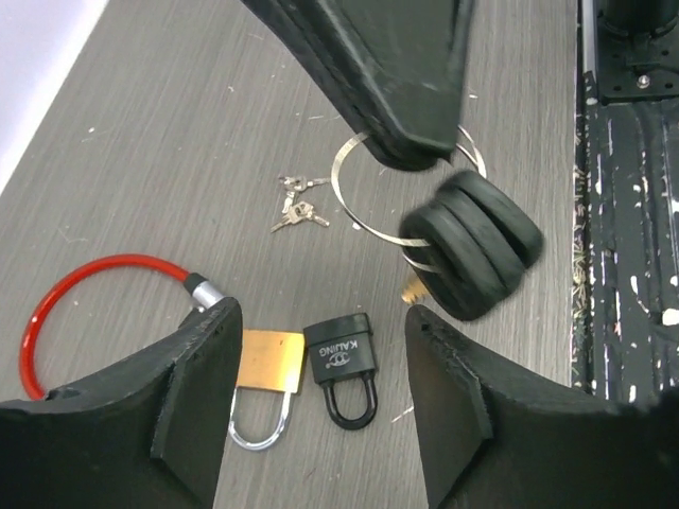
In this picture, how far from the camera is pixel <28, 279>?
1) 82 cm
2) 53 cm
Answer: 2) 53 cm
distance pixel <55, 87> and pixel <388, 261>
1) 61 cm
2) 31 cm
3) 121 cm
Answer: 1) 61 cm
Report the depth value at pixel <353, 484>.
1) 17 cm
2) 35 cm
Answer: 2) 35 cm
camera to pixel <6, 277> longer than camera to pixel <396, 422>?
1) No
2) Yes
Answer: 2) Yes
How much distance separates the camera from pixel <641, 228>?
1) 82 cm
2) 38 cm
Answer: 2) 38 cm
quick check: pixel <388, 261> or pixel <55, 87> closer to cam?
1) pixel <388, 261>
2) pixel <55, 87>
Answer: 1) pixel <388, 261>
